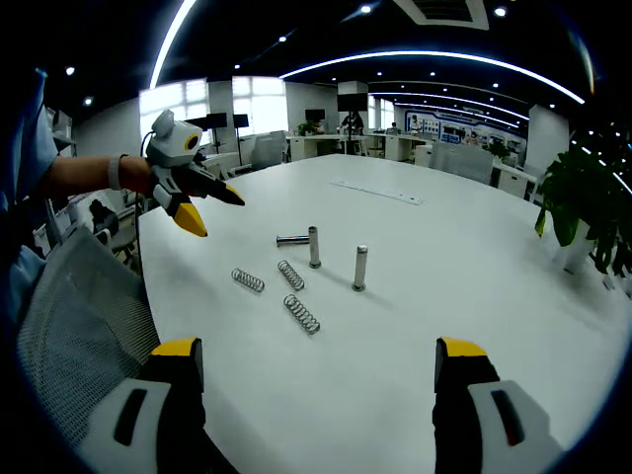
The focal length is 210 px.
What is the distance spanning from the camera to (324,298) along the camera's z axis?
244 millimetres

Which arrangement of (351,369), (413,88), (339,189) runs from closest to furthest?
(351,369) → (339,189) → (413,88)

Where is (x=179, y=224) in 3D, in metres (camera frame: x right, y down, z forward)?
(-0.163, -0.024, 0.202)

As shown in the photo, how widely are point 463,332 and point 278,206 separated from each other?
1.489 ft

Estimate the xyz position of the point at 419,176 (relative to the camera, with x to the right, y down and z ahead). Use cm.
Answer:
(40.8, -28.3, 75.9)

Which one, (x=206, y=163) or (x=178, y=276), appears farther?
(x=206, y=163)

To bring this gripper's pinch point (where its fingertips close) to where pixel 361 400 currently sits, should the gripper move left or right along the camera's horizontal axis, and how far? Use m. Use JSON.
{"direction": "right", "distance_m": 0.031}

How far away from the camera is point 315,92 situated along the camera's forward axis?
196.44 inches

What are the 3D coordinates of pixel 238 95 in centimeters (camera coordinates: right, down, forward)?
(-191.1, -351.4, 370.4)

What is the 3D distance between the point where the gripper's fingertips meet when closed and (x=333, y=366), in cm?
6.6

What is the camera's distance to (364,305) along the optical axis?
231 mm

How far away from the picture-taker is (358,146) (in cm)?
394.6

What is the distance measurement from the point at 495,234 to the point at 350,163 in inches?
29.68

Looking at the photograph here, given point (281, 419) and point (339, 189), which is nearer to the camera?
point (281, 419)

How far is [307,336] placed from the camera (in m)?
0.199

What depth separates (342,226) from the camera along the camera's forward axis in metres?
0.397

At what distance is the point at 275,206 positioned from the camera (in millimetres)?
503

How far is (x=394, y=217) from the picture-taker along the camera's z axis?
1.401ft

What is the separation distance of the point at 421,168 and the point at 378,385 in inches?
40.59

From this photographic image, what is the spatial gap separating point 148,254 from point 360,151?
4299 millimetres

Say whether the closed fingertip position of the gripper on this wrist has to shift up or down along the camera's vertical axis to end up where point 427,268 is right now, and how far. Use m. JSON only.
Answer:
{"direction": "up", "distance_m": 0.028}

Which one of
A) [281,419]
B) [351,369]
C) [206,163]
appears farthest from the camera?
[206,163]

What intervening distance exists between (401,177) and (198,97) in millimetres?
4831

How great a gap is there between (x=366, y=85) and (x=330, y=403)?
6709 mm

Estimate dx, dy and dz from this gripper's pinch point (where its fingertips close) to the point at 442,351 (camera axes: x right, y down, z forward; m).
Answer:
(0.058, -0.008, -0.043)

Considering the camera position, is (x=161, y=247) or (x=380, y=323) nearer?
(x=380, y=323)

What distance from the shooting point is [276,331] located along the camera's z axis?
205 mm
